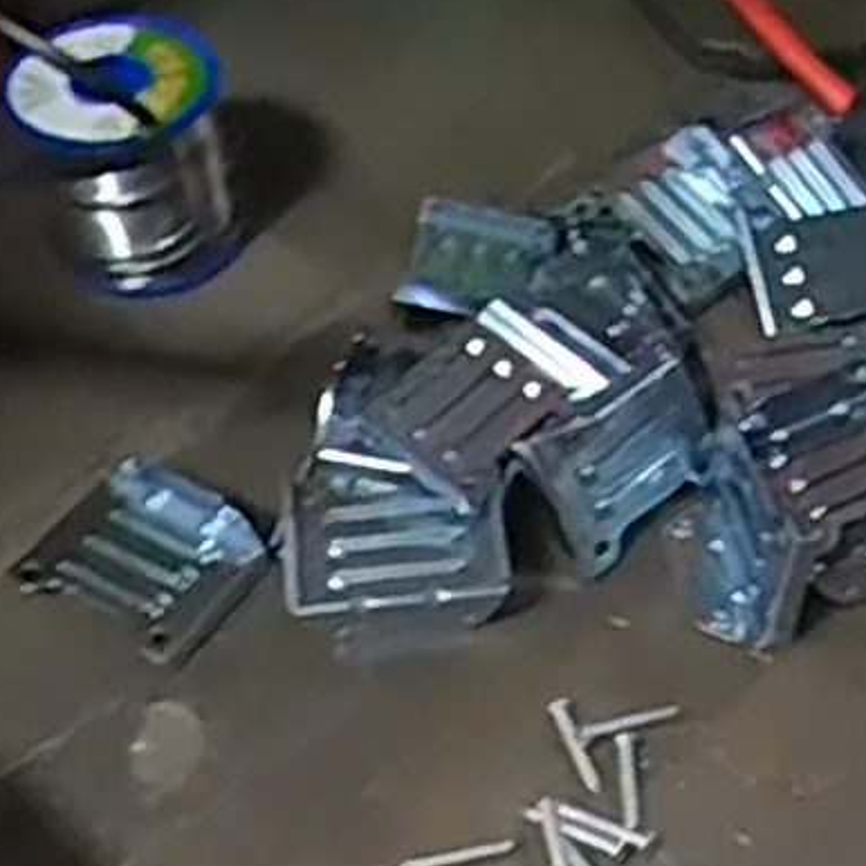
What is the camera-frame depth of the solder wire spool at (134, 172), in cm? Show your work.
Opposite edges: (124, 13), (124, 297)
Actual span across the line of sight ≈ 9.5 cm
Span in the image = 297 - 13 = 284 px
Focal length ≈ 1550 px
Distance = focal length · actual span / span in the image = 1550 · 9.5 / 284 = 51.8 cm
